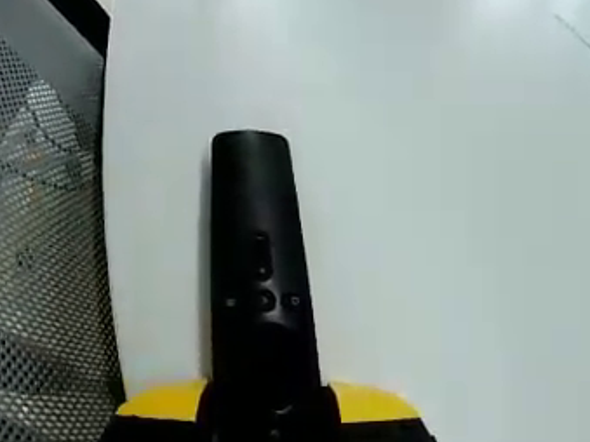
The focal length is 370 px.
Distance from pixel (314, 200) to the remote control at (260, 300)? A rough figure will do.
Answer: ~7 cm
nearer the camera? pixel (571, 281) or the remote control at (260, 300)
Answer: the remote control at (260, 300)
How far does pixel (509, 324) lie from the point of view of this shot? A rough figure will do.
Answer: ~15 cm
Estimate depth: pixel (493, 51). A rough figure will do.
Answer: ~28 cm
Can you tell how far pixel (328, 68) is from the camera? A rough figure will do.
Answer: ~24 cm
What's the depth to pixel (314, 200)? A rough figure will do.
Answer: ~18 cm
